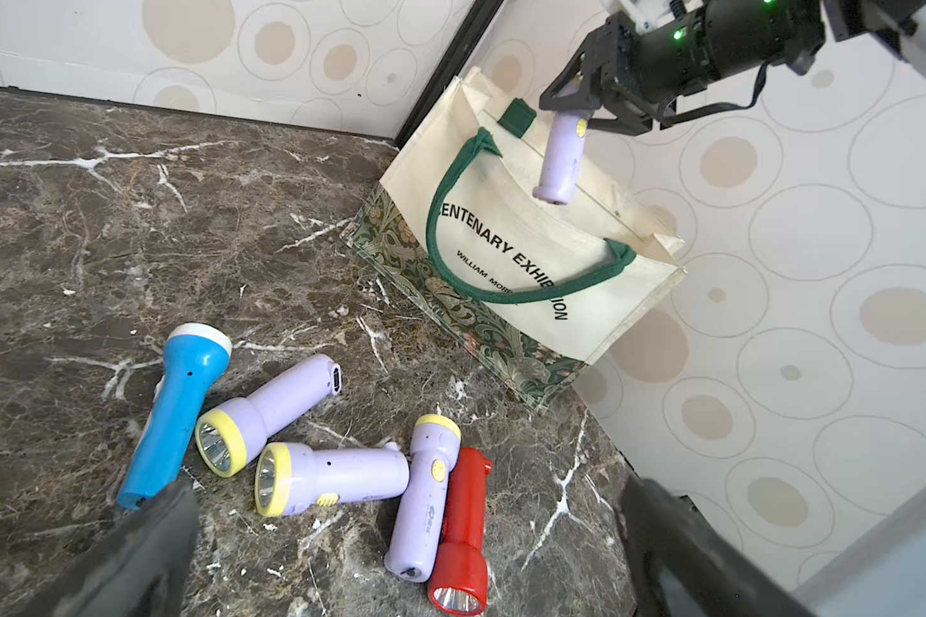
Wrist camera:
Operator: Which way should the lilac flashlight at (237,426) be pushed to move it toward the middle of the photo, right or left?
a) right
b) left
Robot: a)
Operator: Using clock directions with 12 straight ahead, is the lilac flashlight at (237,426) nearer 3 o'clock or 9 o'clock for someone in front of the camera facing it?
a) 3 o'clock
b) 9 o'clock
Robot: a)
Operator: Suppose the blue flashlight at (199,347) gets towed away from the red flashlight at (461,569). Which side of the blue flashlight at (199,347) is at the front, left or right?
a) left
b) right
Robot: a)
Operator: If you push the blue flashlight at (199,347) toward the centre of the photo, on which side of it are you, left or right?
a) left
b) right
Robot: a)
